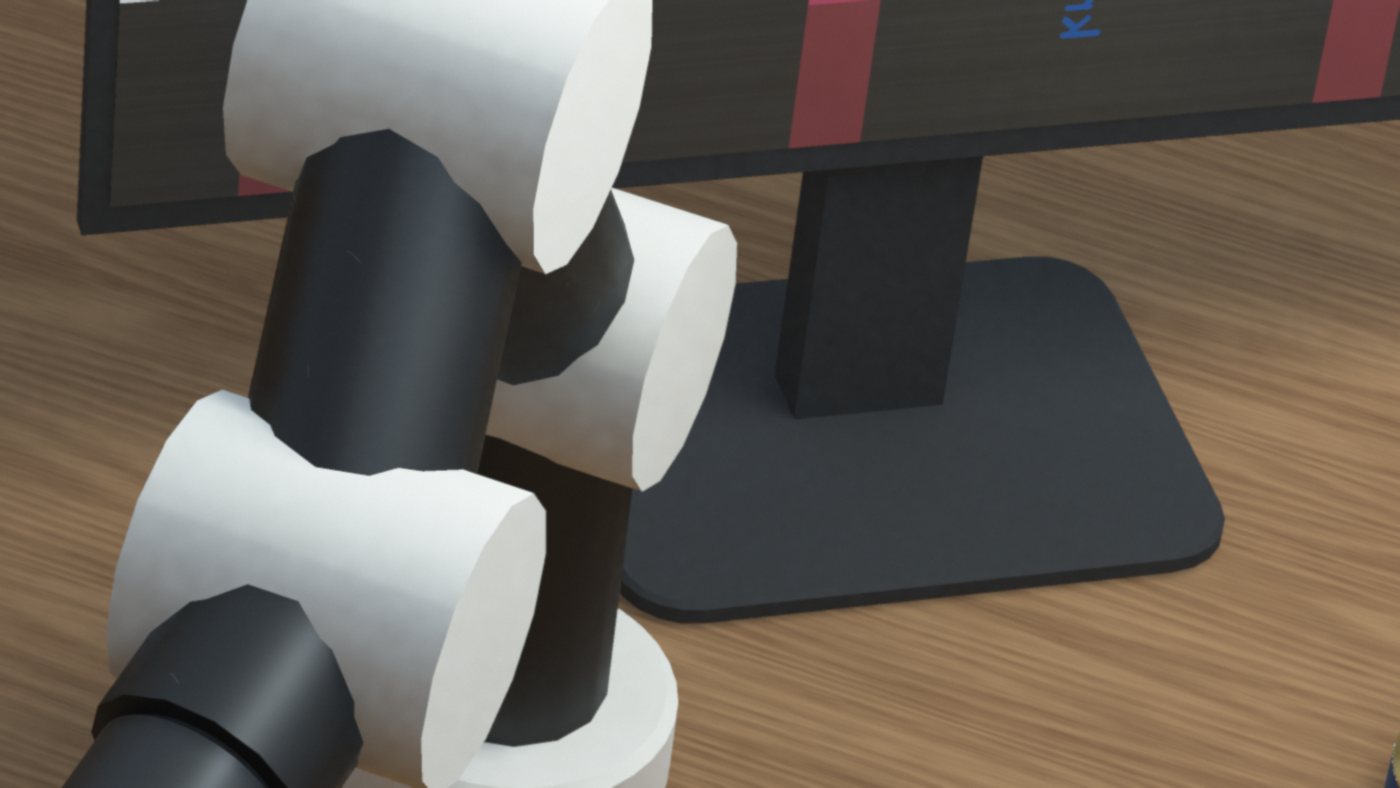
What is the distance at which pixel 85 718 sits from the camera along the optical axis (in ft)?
6.436

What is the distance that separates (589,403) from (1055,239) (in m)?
0.443

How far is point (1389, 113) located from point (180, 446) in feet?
2.002

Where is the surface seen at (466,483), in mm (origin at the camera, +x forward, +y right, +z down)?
(1612, -63, 24)

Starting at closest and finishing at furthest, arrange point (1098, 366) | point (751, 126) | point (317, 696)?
point (317, 696) < point (751, 126) < point (1098, 366)

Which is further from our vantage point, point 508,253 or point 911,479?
point 911,479

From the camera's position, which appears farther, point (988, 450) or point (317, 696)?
point (988, 450)

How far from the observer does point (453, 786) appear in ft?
6.252

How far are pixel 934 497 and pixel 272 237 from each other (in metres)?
0.269

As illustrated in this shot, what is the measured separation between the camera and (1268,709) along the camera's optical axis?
2.024 m

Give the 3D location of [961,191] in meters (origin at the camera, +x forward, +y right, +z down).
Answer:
(2.056, 0.090, -0.069)

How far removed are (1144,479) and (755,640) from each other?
0.535 feet

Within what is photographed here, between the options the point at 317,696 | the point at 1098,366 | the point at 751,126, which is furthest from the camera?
the point at 1098,366

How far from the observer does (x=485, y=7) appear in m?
1.624

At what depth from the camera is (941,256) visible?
2.072 meters

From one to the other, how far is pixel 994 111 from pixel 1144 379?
159 mm

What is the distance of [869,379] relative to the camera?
2.100m

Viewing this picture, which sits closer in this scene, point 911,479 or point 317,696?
point 317,696

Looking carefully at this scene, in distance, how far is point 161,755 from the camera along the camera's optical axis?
1563mm

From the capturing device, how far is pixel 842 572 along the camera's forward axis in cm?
204.1

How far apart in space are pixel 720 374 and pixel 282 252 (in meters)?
0.490

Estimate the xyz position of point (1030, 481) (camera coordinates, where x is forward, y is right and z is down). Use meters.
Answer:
(2.089, 0.115, 0.030)

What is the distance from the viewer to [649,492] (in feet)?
6.771
